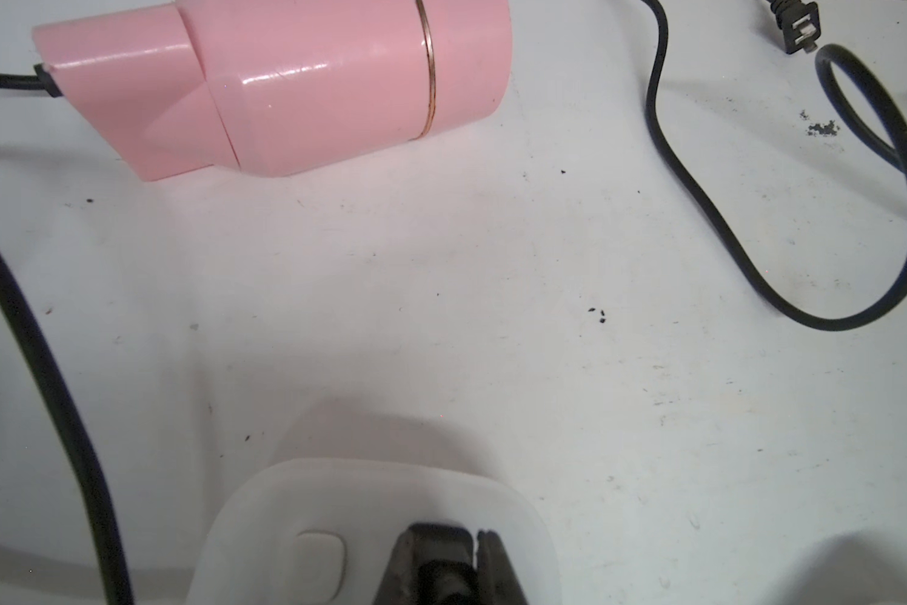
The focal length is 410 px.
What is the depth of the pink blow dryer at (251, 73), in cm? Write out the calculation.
Physical span ≈ 15.2 cm
Edge pixels: (70, 102), (510, 32)
Apparent span = √((510 - 70)² + (102 - 32)²) = 446 px
Distance from the camera = focal length × physical span / apparent span = 410 × 15.2 / 446 = 14.0 cm
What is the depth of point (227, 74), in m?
0.136
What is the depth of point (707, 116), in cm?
24.9
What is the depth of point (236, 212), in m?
0.176
